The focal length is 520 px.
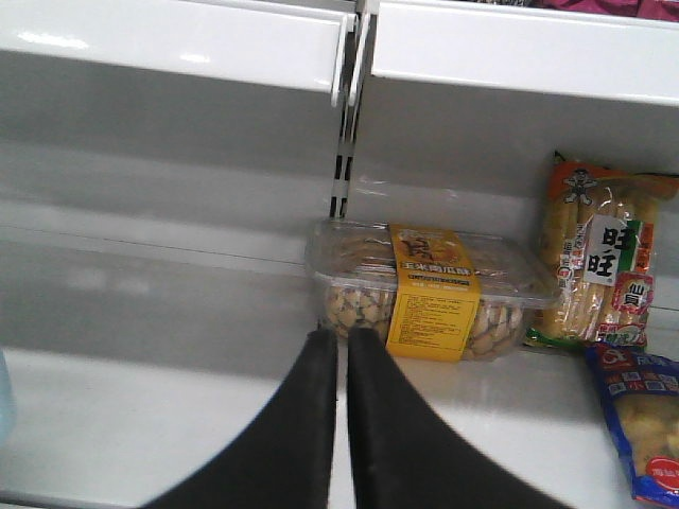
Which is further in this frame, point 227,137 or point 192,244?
point 192,244

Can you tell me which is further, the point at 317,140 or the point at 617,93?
the point at 317,140

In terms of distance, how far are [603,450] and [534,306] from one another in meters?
0.124

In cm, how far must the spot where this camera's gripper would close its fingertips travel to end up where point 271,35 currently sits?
14.5

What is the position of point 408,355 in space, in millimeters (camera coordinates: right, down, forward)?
(67, 112, 503)

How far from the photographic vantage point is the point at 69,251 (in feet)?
2.083

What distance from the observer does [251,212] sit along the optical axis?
0.613 meters

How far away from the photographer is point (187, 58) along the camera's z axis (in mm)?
209

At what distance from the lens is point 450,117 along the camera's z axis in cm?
55.9

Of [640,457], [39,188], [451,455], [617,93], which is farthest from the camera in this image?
[39,188]

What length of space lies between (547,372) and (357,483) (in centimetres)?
47.2

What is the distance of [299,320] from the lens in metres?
0.559

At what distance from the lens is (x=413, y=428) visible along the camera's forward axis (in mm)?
77

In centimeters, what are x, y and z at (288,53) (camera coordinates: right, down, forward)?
(-2.0, -7.4, 21.0)

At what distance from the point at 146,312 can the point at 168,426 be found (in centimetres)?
16.6

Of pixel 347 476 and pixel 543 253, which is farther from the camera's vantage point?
pixel 543 253

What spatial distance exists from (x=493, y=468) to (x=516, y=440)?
0.400m

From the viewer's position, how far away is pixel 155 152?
0.592 meters

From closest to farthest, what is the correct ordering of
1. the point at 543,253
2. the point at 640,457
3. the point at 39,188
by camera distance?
1. the point at 640,457
2. the point at 543,253
3. the point at 39,188

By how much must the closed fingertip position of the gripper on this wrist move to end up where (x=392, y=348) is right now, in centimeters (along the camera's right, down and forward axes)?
(5.0, 7.4, 37.8)

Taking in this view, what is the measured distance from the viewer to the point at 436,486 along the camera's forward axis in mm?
62

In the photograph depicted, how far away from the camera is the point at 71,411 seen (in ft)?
1.326

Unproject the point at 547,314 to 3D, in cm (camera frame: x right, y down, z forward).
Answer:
(21.6, 7.8, 54.6)

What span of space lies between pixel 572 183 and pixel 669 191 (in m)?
0.101

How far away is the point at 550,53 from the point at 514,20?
0.018 meters

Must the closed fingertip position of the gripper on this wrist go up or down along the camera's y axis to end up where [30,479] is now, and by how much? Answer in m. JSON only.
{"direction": "down", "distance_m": 0.129}

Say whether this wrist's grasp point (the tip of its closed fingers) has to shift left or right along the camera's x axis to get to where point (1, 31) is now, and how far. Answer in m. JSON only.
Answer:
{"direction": "left", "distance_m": 0.134}
